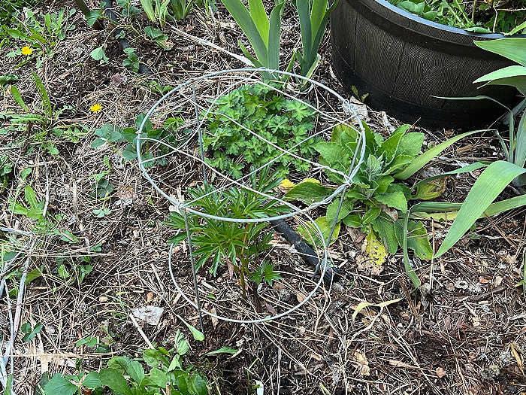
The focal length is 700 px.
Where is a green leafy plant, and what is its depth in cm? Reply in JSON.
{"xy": [367, 187], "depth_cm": 130.0}
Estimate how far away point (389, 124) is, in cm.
152.5
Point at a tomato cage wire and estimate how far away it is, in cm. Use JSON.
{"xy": [189, 153], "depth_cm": 149.0}
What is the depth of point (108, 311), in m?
1.29
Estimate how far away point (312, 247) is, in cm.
136.2
